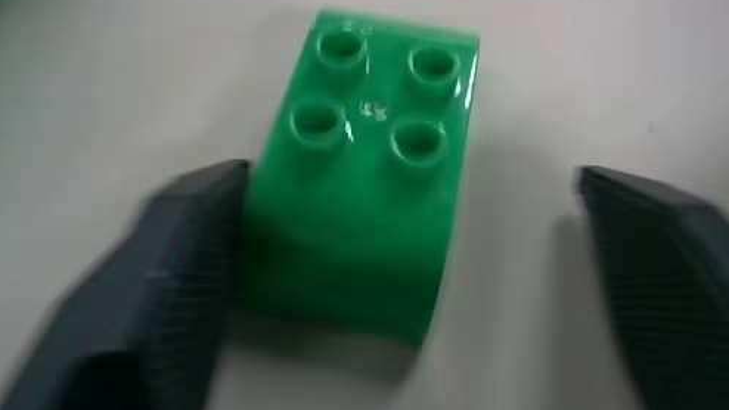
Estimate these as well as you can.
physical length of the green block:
5 cm
